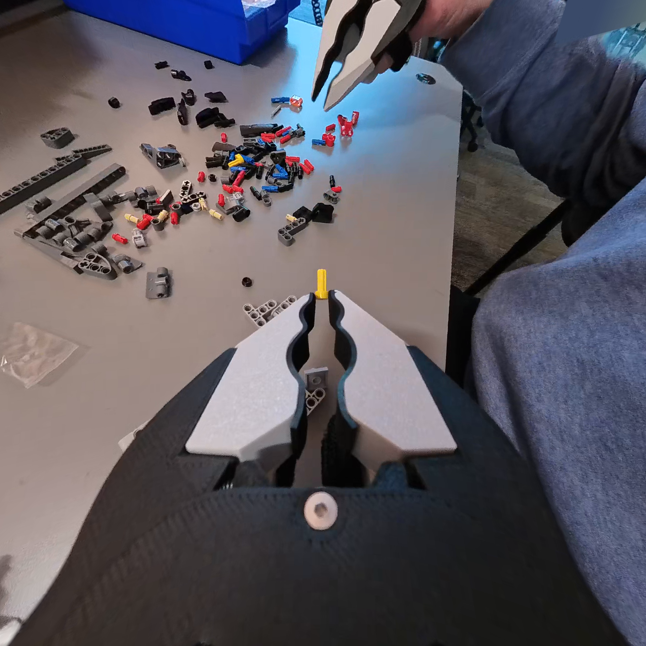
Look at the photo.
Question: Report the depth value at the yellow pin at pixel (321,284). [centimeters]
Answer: 14.7 centimeters

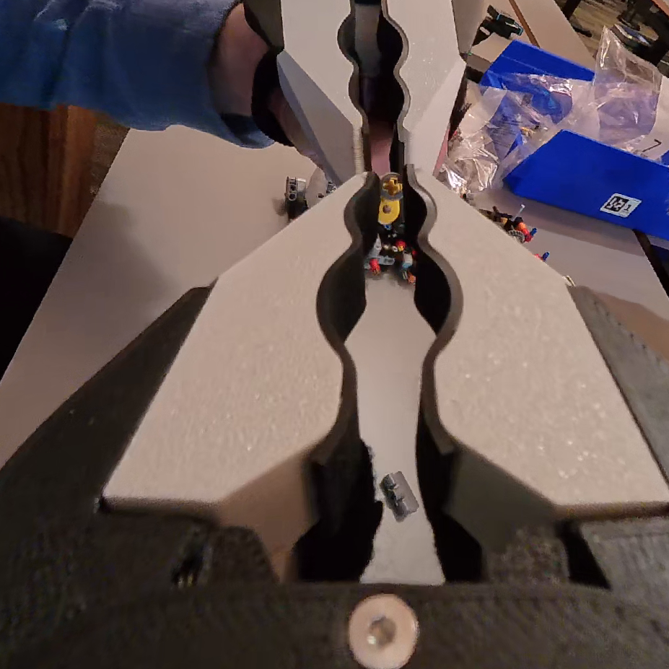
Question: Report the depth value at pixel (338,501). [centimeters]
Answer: 35.5 centimeters

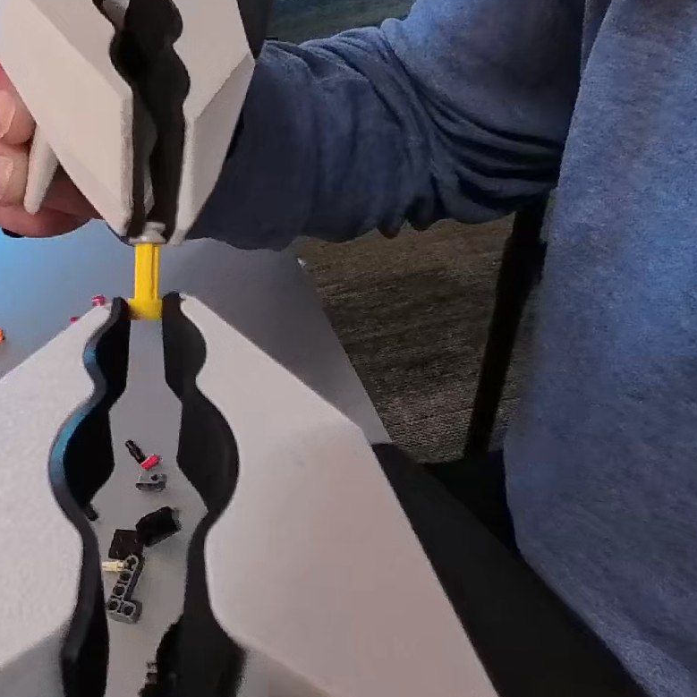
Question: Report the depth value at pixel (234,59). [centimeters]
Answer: 17.2 centimeters

